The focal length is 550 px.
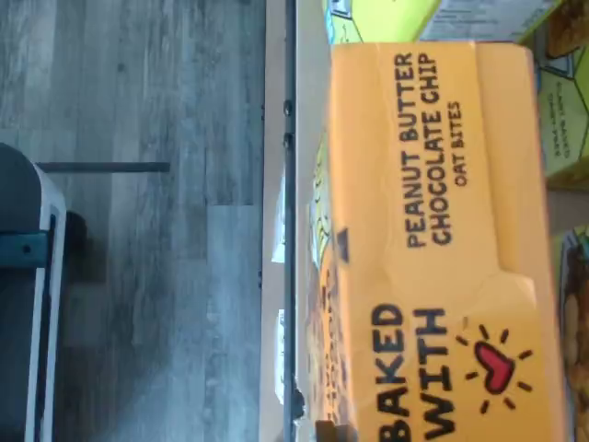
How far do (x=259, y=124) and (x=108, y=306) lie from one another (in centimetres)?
42.9

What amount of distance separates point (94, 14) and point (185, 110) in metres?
0.262

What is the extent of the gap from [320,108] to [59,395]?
0.816m

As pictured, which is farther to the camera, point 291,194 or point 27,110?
point 27,110

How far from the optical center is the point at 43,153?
3.298 ft

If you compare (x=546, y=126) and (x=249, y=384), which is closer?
(x=546, y=126)

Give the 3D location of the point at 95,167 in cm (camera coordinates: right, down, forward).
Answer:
(-37.4, -11.5, 100.7)

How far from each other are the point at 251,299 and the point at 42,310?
389 millimetres

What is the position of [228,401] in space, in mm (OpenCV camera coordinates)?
(-125, 287, 942)

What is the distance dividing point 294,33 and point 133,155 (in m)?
0.770

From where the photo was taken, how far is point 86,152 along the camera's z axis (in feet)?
3.320

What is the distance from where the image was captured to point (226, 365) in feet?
3.131

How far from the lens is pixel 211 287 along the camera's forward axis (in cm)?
98.1

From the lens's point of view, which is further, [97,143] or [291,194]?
[97,143]

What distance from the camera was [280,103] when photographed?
0.995m

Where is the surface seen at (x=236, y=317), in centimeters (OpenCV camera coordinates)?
(-11.7, 15.1, 97.4)

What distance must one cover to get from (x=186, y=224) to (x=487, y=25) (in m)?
0.850

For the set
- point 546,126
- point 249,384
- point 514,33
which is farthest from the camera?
point 249,384

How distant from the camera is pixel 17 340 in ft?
2.055

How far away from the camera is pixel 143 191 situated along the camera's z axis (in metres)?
1.006

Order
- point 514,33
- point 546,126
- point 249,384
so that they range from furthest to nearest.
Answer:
point 249,384 → point 546,126 → point 514,33

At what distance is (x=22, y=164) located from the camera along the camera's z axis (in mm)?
664

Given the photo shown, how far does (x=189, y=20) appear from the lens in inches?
42.87
